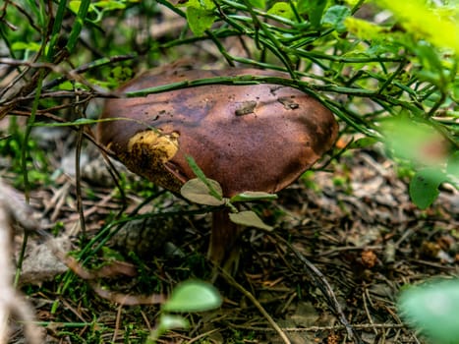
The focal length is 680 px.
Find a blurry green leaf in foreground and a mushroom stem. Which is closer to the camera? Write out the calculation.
Blurry green leaf in foreground: pixel (413, 141), depth ≈ 21.0 cm
Mushroom stem: pixel (224, 240), depth ≈ 34.6 cm
Comparison: 21.0 < 34.6
Closer to the camera: blurry green leaf in foreground
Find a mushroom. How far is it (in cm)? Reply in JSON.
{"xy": [218, 137], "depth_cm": 28.3}
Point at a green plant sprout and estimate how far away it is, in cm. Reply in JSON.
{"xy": [216, 198], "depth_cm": 26.5}
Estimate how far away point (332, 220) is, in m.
0.414
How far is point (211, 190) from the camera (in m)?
0.263
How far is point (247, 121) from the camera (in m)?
0.288
